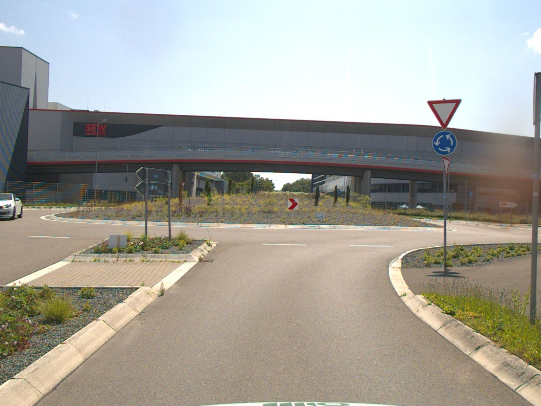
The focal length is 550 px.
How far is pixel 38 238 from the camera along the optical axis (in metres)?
18.1

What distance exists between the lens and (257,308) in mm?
7541

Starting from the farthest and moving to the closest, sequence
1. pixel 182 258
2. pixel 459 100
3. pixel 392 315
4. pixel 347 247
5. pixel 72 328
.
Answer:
1. pixel 347 247
2. pixel 459 100
3. pixel 182 258
4. pixel 392 315
5. pixel 72 328

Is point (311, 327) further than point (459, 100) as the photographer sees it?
No

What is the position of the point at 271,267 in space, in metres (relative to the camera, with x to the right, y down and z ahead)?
(0.02, 1.33, 11.90)

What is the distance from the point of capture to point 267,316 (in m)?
7.19

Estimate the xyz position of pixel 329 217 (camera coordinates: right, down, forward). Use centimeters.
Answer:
(312, 74, 2887)

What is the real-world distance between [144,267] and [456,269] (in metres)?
6.80

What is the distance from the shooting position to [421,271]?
1157 cm

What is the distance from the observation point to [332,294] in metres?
8.79

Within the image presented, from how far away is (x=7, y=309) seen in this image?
21.1ft

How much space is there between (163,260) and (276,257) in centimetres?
290

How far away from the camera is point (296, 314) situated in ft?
23.6

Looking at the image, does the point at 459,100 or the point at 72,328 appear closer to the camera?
the point at 72,328

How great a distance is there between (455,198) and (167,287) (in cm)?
5332

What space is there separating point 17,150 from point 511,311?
70286mm

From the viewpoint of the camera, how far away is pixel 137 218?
27.8 metres

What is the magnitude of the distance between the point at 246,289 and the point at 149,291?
177 cm

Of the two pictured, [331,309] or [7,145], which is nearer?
[331,309]

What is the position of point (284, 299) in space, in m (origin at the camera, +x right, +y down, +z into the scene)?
(0.21, 1.38, 8.15)

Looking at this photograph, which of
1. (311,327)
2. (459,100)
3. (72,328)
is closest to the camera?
(72,328)

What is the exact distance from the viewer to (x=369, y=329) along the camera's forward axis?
21.4 ft

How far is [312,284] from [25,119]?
67.4 m
